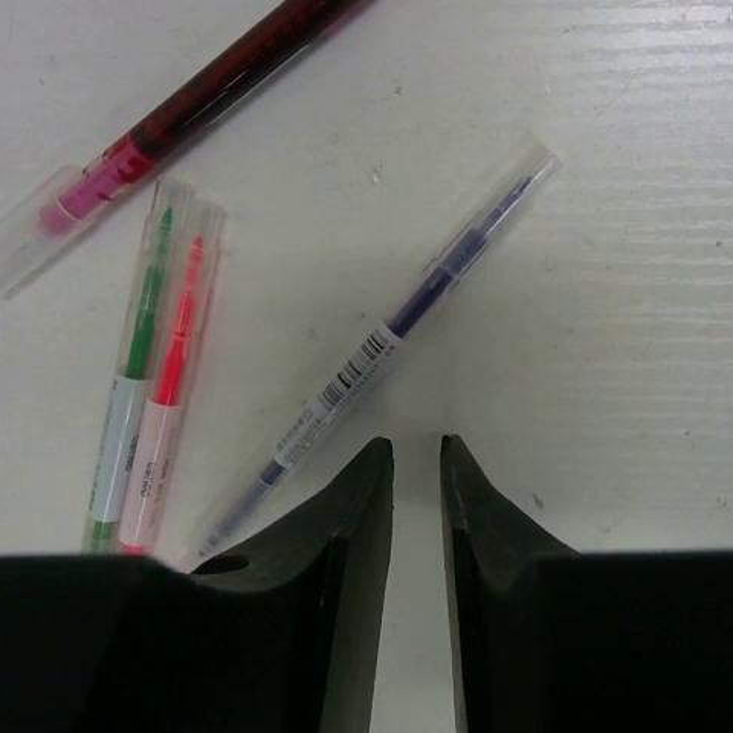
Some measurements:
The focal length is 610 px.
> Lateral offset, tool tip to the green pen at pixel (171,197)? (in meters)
Left: 0.061 m.
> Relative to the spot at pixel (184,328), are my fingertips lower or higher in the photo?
Lower.
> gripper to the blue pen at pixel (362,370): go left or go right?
Left.
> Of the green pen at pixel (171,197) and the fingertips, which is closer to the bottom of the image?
The fingertips.
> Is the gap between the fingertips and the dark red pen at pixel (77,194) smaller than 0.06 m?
No.
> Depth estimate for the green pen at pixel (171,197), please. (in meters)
About 0.149 m.
